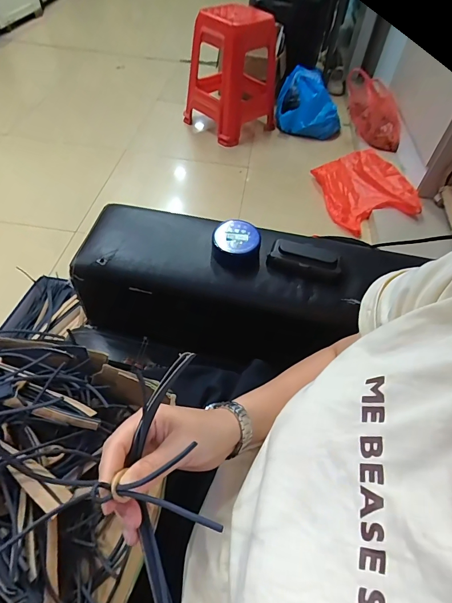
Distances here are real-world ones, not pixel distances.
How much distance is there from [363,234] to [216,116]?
896 millimetres

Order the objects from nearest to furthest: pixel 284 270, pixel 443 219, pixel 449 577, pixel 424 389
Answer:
pixel 449 577, pixel 424 389, pixel 284 270, pixel 443 219

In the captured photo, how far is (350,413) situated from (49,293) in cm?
105.3

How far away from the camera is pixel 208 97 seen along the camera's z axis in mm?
1567

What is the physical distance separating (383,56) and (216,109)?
0.71 m

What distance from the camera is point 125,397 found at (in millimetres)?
419

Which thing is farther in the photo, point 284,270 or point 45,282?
point 45,282

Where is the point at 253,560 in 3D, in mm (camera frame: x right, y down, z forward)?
(18, 168, 231)

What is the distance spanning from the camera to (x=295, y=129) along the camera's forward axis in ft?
5.55

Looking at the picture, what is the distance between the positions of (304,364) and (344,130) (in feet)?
5.34

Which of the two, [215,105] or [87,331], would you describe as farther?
[215,105]

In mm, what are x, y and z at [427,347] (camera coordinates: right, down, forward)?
(136, 31, 241)

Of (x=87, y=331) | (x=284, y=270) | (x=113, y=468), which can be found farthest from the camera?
(x=87, y=331)

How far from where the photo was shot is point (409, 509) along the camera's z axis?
0.633 feet

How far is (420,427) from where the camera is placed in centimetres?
21.2

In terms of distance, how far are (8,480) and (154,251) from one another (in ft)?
1.09

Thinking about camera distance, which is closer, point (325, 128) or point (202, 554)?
point (202, 554)

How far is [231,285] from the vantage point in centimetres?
51.3

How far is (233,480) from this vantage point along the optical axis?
1.153 ft

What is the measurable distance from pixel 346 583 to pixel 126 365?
1.421 ft

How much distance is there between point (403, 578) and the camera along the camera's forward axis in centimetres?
17.9

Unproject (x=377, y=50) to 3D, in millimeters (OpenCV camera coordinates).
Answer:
(684, -1133, 1613)

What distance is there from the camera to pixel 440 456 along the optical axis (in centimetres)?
19.7
